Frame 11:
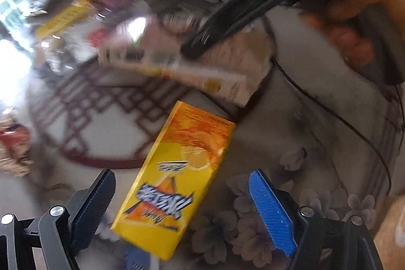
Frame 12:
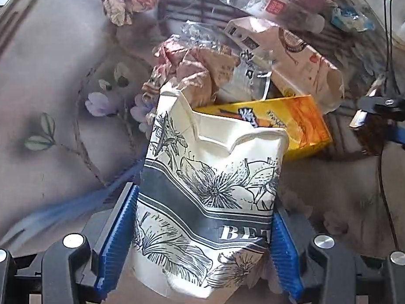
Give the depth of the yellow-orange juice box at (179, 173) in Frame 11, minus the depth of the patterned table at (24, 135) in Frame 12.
-2.2 in
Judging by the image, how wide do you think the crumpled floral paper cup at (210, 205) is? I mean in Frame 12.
2.1 in
